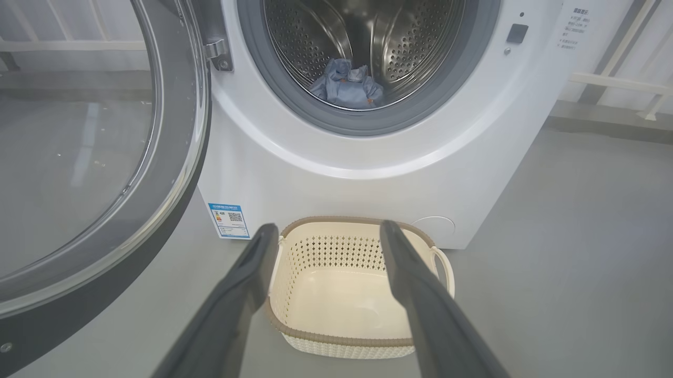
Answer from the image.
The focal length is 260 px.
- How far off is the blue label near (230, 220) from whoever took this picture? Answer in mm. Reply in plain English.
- From the lens, the blue label near (230, 220) is about 526 millimetres away.
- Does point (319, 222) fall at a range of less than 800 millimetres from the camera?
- Yes.
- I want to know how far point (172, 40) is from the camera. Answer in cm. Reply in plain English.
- In camera coordinates, point (172, 40) has a depth of 23.6 centimetres.
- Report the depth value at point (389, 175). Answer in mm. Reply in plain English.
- Relative to the camera, point (389, 175) sits at a depth of 439 millimetres.
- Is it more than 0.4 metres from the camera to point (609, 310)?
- Yes.
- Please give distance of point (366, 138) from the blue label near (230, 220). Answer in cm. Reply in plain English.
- The actual distance between point (366, 138) and the blue label near (230, 220) is close to 32.5 centimetres.
